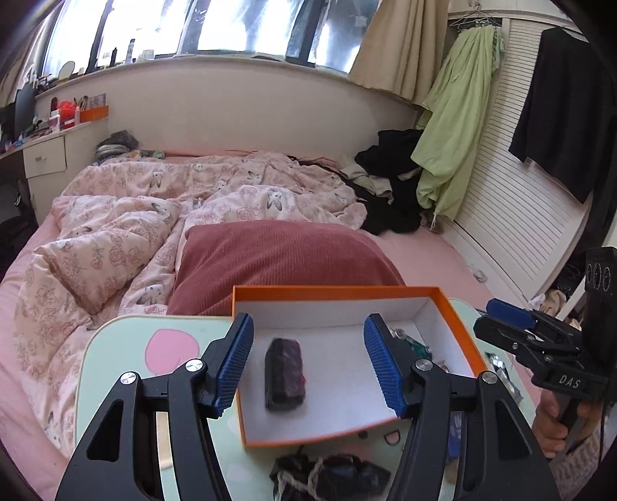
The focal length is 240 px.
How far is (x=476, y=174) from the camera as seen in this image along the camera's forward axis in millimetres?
844

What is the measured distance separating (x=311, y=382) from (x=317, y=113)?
1284 mm

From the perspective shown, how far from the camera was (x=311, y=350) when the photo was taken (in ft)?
0.751

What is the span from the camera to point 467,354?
0.202 m

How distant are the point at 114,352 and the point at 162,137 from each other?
1252mm

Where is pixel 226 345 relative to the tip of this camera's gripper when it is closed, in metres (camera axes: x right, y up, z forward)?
(-0.032, 0.000, -0.044)

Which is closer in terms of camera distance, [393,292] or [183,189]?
[393,292]

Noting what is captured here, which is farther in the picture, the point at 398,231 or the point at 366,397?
the point at 398,231

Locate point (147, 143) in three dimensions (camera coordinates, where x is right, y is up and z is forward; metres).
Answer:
(-0.876, 0.632, 0.969)

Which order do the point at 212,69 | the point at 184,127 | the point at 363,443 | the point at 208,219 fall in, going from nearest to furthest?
the point at 363,443 → the point at 208,219 → the point at 212,69 → the point at 184,127

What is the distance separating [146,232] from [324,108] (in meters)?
1.110

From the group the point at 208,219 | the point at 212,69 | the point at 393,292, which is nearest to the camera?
the point at 393,292

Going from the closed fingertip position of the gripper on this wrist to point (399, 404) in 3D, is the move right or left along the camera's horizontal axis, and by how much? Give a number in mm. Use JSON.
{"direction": "right", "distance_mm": 30}

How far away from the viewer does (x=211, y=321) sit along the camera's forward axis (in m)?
0.236

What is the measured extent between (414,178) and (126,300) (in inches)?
50.13

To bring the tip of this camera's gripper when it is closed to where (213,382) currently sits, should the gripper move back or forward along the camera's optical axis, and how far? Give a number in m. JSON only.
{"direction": "back", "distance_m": 0.064}

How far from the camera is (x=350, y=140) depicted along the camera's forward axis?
1241mm

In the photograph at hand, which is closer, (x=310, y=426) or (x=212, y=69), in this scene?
(x=310, y=426)

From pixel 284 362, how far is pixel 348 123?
133.1cm

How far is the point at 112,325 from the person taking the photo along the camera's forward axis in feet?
0.619

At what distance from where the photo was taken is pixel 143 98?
31.78 inches

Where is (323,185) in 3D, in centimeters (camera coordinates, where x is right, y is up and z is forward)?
(7.2, 31.7, 99.2)

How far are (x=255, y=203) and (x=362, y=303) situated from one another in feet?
1.422

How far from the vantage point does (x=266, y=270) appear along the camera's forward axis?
277mm

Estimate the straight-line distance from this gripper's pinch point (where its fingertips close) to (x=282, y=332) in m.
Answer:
0.117

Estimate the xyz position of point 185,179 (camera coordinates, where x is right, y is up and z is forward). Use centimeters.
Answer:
(-42.6, 27.7, 72.4)

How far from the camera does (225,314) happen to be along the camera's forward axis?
249 mm
